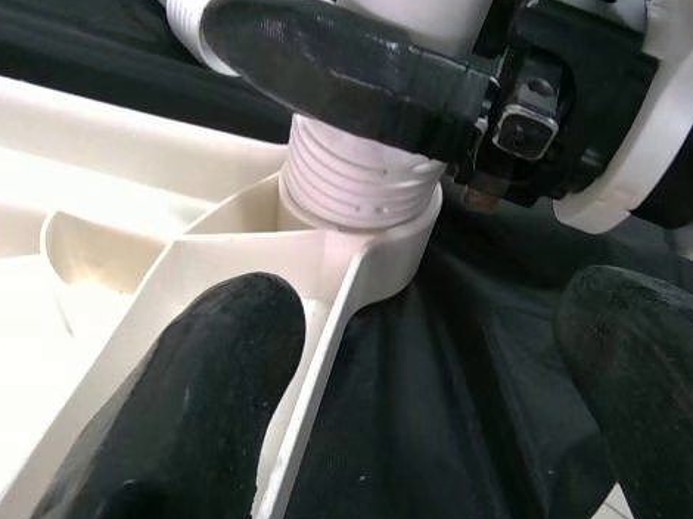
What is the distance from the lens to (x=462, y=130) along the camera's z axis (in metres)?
0.12

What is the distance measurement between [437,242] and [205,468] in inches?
6.78

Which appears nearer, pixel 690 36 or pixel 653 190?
pixel 690 36

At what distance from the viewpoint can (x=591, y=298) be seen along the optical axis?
0.09 m

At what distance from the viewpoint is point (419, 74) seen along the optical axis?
0.12 m

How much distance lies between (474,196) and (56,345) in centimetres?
12.0

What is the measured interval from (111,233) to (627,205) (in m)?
0.14

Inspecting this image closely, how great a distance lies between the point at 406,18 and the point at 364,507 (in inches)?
4.56

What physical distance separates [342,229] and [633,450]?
0.375ft

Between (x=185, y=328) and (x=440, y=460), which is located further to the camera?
(x=440, y=460)

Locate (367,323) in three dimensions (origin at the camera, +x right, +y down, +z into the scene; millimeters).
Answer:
(7, 21, 195)

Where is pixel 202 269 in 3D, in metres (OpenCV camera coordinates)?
(-0.039, 0.003, 0.165)

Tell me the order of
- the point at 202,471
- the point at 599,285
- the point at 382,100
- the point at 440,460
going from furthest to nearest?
the point at 440,460, the point at 382,100, the point at 599,285, the point at 202,471

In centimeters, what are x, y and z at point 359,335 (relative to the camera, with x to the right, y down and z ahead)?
(0.4, 2.4, 18.9)

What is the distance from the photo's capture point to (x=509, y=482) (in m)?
0.16

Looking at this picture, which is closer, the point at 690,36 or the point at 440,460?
the point at 690,36

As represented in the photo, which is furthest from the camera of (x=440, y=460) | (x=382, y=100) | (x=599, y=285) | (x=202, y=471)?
(x=440, y=460)

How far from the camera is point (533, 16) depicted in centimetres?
11.2

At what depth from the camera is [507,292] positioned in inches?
8.33

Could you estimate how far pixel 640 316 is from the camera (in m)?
0.08

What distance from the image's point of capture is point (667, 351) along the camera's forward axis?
0.07 meters

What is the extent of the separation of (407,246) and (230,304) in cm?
11.0

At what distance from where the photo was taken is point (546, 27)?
0.11 m
